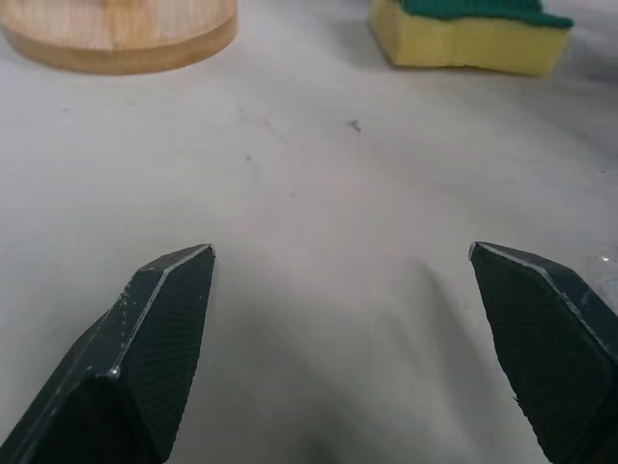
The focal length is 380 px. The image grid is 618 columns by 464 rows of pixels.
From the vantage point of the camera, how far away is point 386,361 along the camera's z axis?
10.4 centimetres

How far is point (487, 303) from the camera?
0.302 feet

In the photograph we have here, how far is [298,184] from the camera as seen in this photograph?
5.67 inches

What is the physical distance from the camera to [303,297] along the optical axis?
11.4 cm

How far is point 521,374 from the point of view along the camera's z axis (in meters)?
0.077

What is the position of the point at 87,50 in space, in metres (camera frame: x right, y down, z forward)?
(-0.111, -0.092, 0.189)

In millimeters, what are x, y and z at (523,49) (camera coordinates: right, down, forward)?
(122, -104, 213)

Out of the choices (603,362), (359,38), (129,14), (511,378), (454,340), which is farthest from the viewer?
(359,38)

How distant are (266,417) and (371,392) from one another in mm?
28

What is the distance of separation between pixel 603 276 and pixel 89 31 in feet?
0.828

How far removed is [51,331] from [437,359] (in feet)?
0.342

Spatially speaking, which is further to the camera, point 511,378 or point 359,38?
point 359,38

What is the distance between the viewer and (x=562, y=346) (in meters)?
0.065

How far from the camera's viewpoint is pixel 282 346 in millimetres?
104

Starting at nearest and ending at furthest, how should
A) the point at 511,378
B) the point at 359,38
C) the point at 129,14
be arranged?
1. the point at 511,378
2. the point at 129,14
3. the point at 359,38

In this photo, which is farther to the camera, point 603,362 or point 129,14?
point 129,14

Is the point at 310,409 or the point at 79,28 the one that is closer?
the point at 310,409

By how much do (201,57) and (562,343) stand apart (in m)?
0.212

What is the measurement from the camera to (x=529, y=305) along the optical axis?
0.075 meters

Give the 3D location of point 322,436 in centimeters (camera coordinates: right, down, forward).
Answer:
(0.3, 4.9, 9.1)

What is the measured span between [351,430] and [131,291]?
6.2 cm

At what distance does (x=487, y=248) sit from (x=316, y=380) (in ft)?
0.180

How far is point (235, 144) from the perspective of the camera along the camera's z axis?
15.9cm
